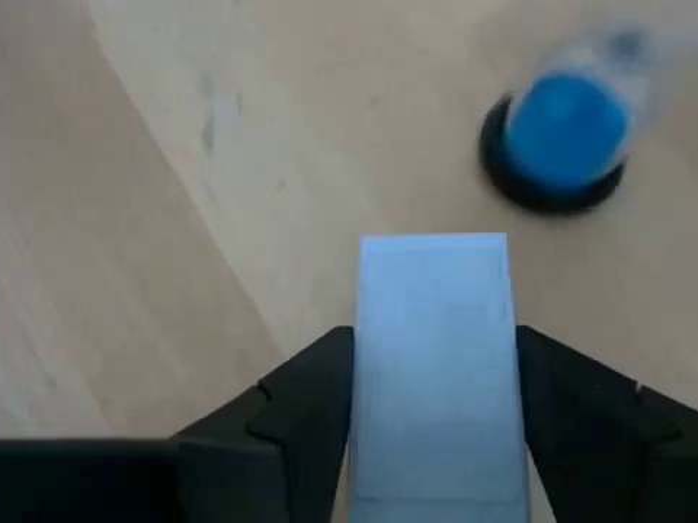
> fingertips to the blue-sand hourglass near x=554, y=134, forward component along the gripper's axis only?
Around 3.6 centimetres
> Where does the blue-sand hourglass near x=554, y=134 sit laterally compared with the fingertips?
Right: 3.5 centimetres
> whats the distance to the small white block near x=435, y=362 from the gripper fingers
Around 1.3 centimetres
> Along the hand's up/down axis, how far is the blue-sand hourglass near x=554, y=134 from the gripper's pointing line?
Up: 4.4 centimetres
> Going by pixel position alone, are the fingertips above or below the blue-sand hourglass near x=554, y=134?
Below
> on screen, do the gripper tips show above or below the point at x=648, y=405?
Above
